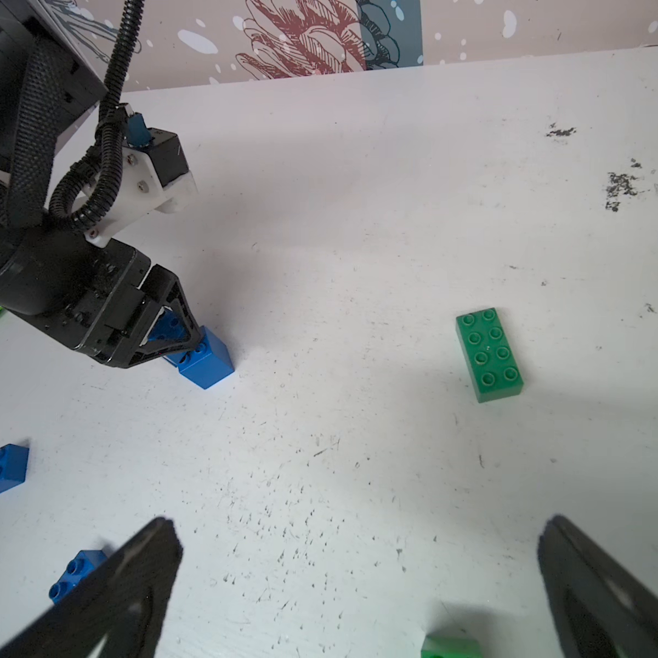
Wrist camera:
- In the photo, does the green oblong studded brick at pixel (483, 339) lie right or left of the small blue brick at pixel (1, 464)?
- right
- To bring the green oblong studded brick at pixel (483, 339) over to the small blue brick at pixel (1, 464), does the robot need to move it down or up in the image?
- down
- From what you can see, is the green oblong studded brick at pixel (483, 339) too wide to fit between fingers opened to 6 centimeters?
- no
